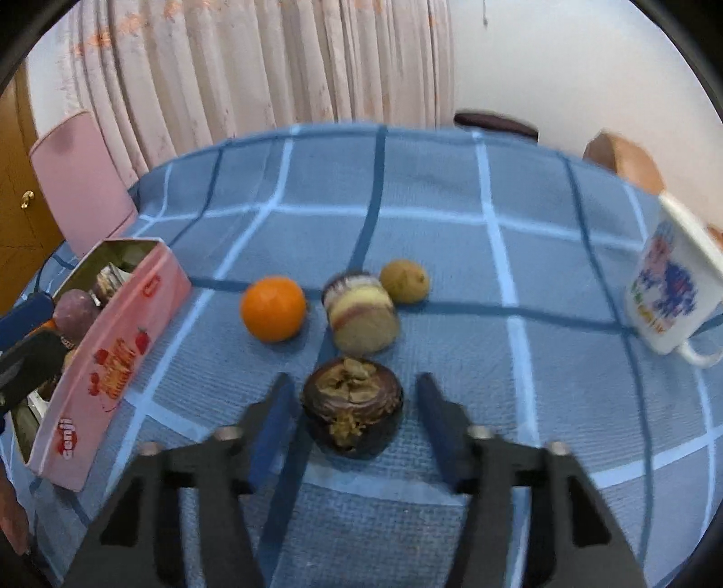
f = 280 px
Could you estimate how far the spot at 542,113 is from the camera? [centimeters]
135
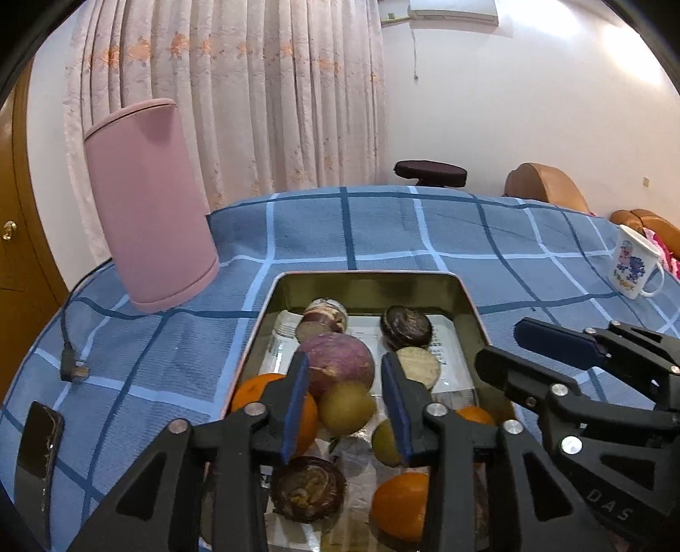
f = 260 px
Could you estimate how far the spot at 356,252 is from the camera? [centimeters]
33
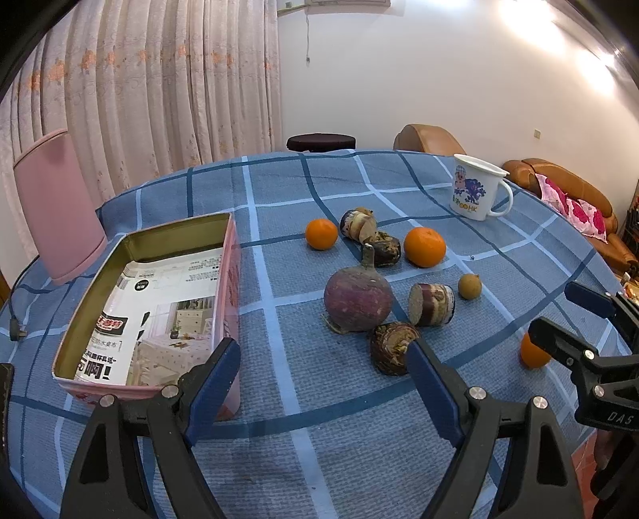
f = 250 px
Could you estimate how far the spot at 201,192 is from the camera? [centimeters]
37
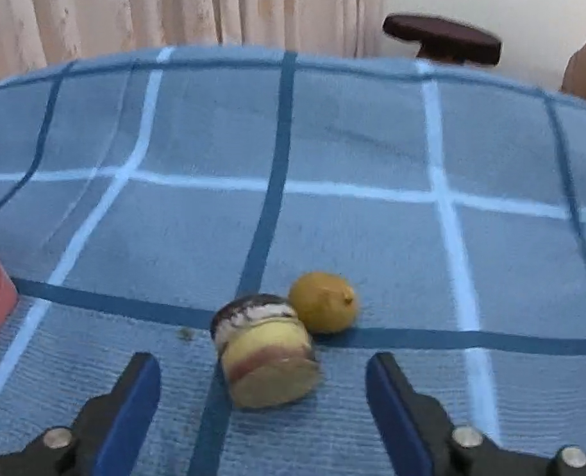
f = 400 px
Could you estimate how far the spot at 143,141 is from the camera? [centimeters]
27
